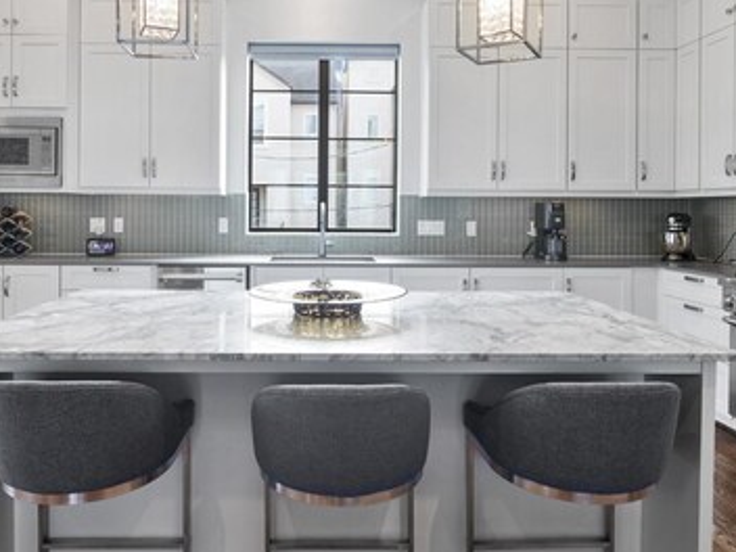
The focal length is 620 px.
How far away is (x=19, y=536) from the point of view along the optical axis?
6.52 feet

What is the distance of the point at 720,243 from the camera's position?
4.49 meters

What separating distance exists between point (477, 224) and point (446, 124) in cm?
83

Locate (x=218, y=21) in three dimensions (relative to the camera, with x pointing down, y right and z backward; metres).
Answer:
(-1.71, -1.01, -3.97)

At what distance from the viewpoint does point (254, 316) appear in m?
2.07

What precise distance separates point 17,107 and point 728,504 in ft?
14.8

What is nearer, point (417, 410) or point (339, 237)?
point (417, 410)

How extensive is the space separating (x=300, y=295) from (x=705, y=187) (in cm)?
311

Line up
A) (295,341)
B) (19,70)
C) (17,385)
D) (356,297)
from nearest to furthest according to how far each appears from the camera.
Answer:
(17,385)
(295,341)
(356,297)
(19,70)

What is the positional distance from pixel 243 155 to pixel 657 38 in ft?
9.71

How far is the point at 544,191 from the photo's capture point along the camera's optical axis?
4304mm

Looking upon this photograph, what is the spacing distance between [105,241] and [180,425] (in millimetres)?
2750

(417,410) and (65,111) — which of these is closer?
(417,410)

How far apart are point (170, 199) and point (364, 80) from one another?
1.72 metres

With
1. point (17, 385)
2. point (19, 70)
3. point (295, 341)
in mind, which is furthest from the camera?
point (19, 70)

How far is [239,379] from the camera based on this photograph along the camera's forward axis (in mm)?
1952

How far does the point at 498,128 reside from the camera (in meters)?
4.22

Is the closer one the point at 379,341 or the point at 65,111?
the point at 379,341

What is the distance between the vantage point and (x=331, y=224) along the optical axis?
4.71 metres

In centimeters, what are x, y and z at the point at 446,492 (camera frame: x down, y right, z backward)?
(67, 24, -207)

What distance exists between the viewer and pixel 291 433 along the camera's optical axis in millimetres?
1521

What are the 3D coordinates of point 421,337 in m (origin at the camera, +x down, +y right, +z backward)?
(0.17, 0.14, -1.79)

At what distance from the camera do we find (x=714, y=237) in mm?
4548
